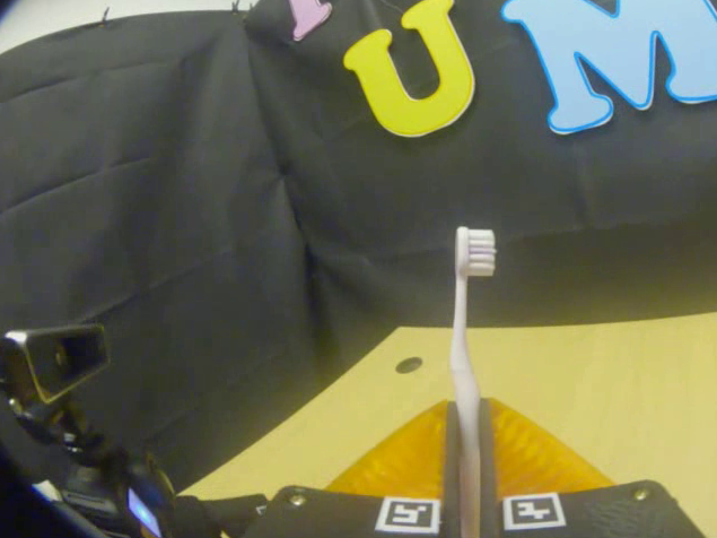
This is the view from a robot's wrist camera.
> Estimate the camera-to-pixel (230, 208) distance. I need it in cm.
101.5 centimetres
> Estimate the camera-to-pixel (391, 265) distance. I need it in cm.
93.5 centimetres
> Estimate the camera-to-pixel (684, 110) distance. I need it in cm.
30.4 centimetres
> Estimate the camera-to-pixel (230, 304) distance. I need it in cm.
99.1 centimetres
